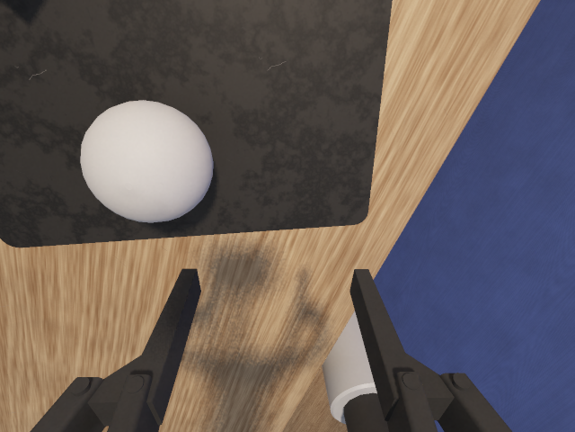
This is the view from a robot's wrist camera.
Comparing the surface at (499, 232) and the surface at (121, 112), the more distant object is the surface at (499, 232).
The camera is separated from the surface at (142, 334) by 29.7 cm.
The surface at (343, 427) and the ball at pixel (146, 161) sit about 252.5 cm from each other.
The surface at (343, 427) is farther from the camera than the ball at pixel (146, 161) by 193.7 cm.
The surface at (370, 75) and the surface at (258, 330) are 26.0 cm apart.
